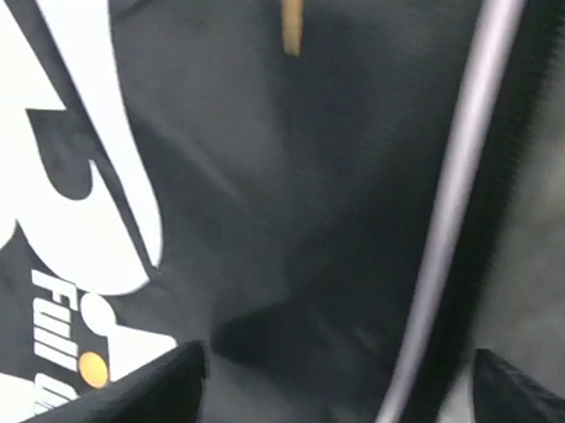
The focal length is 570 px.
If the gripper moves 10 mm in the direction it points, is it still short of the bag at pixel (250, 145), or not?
Yes.
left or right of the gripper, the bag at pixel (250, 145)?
left
